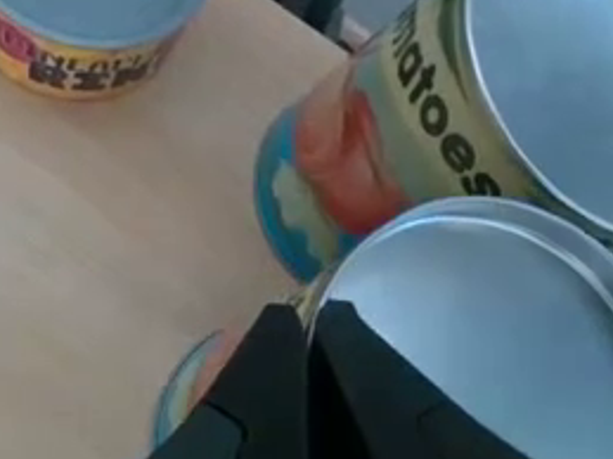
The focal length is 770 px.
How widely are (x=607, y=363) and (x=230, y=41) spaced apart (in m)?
0.133

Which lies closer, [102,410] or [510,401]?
[510,401]

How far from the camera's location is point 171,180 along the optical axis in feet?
0.665

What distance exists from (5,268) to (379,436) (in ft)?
0.448

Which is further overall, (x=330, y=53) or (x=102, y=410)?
(x=330, y=53)

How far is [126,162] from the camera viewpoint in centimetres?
19.9

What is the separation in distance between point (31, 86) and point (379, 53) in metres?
0.092

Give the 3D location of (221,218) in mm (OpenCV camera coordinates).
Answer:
(-23, -3, 206)

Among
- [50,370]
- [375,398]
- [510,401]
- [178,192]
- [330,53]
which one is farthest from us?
[330,53]

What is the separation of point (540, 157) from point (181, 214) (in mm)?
97

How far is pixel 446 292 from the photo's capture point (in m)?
0.131

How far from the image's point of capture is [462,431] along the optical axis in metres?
0.072

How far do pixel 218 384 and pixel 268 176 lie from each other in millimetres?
129

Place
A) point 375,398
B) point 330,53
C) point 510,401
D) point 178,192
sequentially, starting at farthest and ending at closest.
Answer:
point 330,53 → point 178,192 → point 510,401 → point 375,398

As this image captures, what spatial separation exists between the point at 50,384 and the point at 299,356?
0.112m

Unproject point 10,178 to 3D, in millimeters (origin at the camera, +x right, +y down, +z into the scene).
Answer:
(-74, -13, 186)

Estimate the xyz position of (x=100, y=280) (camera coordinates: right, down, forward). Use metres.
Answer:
(-0.052, 0.013, 0.189)

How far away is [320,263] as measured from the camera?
197 mm

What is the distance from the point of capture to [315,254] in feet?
0.643

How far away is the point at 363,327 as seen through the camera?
96 mm

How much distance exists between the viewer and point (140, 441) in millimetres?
184

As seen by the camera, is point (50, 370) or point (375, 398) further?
point (50, 370)

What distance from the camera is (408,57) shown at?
0.149 metres
